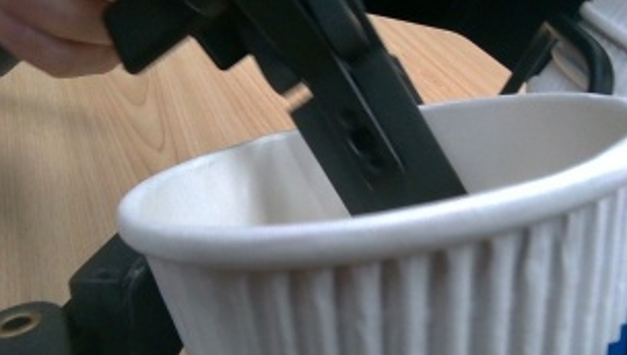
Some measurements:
Query: Tell me the distance from the camera to the cup near column 392, row 323. No need to be exact.
Result: 5 cm
Query: Give the depth of the surface at column 388, row 124 relative to the camera. No need to be exact.
Result: 8 cm
Query: Is the surface at column 320, row 75 out past 4 cm from the camera?
Result: yes
Query: what depth is the surface at column 432, row 95 at
No need to be exact.
Result: 42 cm
Query: Compare the depth of the surface at column 314, row 25 and the surface at column 112, row 149. Which is farther?
Result: the surface at column 112, row 149
Query: Please tell me the depth of the surface at column 386, row 147 as seen from the camera. No need to be exact.
Result: 8 cm
Query: Using depth, how far is the surface at column 432, row 95 from the cup near column 392, row 323? No need to be exact.
Result: 39 cm
